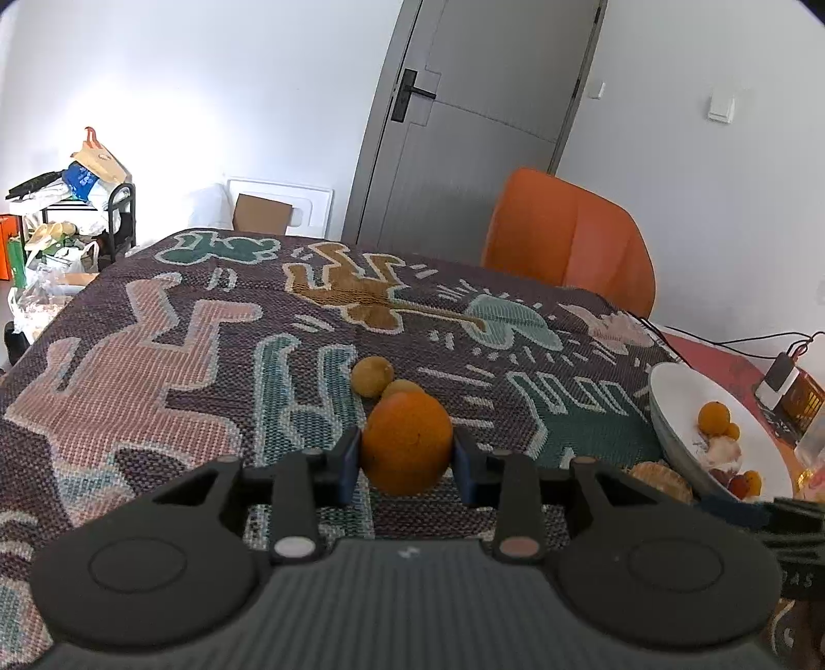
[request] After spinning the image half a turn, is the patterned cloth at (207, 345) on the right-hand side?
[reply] Yes.
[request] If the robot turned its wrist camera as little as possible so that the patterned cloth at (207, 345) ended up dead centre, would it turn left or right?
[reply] Left.
